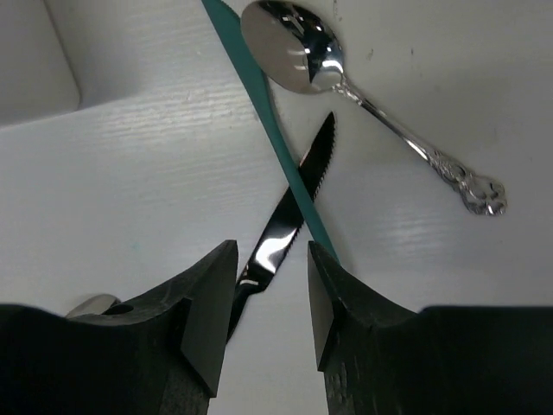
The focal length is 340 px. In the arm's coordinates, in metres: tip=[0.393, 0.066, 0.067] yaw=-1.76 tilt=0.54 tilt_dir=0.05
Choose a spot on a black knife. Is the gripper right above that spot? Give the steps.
Black knife: at (281, 231)
Going straight down, the gripper lands at: (287, 207)
Gap right in the image ≈ -0.004 m
Gap up in the image ≈ -0.015 m
Image right, in the arm's axes = (cos(yaw), sin(yaw)) = (cos(-1.76), sin(-1.76)) = (-0.188, -0.982)
Image up, in the arm's axes = (-sin(yaw), cos(yaw)) = (0.982, -0.188)
Move = gap right · image right + gap up · image up = -0.004 · (-0.188, -0.982) + (-0.015) · (0.982, -0.188) = (-0.014, 0.007) m
New position = tip + move = (0.393, 0.066) + (-0.014, 0.007) = (0.379, 0.073) m
Distance to move = √((-0.014)² + 0.007²) = 0.016 m
Lined up (within 0.02 m)? 0.016 < 0.02, so yes
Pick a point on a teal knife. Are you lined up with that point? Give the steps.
Teal knife: at (225, 21)
Going straight down, the gripper lands at: (287, 207)
Gap right in the image ≈ -0.030 m
Gap up in the image ≈ 0.097 m
Image right, in the arm's axes = (cos(yaw), sin(yaw)) = (cos(-1.76), sin(-1.76)) = (-0.188, -0.982)
Image up, in the arm's axes = (-sin(yaw), cos(yaw)) = (0.982, -0.188)
Move = gap right · image right + gap up · image up = -0.030 · (-0.188, -0.982) + 0.097 · (0.982, -0.188) = (0.101, 0.011) m
New position = tip + move = (0.393, 0.066) + (0.101, 0.011) = (0.494, 0.077) m
Distance to move = √(0.101² + 0.011²) = 0.102 m
Lined up (within 0.02 m)? 0.102 ≥ 0.02, so no
